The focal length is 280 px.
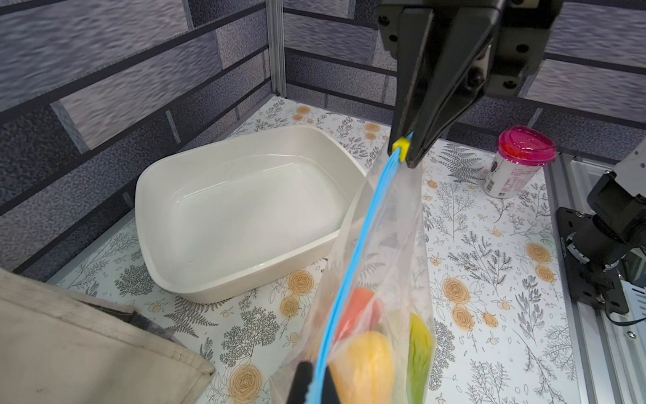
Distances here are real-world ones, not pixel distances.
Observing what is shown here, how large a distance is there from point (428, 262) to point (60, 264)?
0.602 meters

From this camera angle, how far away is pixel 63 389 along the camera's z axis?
6.84 inches

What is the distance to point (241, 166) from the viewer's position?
568mm

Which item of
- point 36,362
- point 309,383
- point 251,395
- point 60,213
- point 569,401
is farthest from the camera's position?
point 60,213

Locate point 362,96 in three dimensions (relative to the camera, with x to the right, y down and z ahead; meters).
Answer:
(0.110, -0.279, 0.828)

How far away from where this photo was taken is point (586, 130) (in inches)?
26.68

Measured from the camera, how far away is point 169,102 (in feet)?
1.842

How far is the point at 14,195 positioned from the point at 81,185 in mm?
86

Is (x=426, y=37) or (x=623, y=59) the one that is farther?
(x=623, y=59)

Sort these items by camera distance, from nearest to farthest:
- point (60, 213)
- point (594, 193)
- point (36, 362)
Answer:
point (36, 362), point (60, 213), point (594, 193)

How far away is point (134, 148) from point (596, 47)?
2.974ft

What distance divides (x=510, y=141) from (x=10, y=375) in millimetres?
667

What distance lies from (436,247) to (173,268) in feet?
1.412

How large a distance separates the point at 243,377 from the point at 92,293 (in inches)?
10.22

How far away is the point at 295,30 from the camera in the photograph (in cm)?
79.6

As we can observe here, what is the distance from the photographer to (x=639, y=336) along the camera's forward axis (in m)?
0.414

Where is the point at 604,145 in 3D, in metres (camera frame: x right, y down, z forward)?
(0.637, -0.119, 0.683)

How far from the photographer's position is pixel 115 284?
40.9 centimetres

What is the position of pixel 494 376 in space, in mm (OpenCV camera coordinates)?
(217, 208, 364)

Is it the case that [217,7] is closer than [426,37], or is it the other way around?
[426,37]

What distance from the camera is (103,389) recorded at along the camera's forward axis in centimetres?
20.2

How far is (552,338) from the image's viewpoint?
404 millimetres

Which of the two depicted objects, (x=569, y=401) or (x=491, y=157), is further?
(x=491, y=157)
